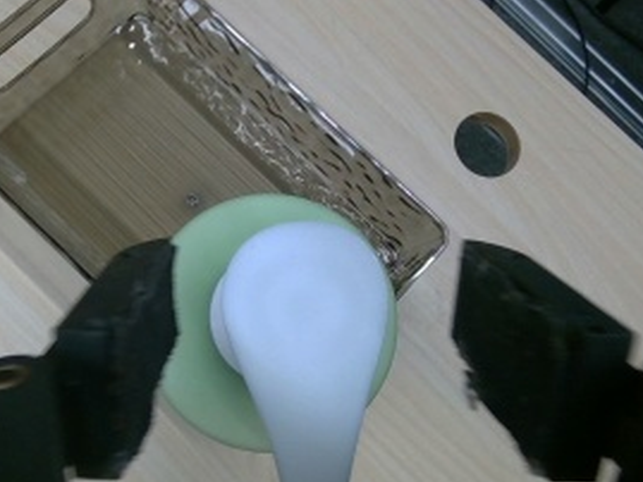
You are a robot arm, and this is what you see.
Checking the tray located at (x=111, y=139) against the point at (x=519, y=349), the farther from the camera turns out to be the tray located at (x=111, y=139).
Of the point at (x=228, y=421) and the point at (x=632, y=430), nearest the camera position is the point at (x=632, y=430).
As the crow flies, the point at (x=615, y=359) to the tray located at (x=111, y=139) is 13.3 inches.
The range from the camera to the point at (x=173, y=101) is 14.0 inches.
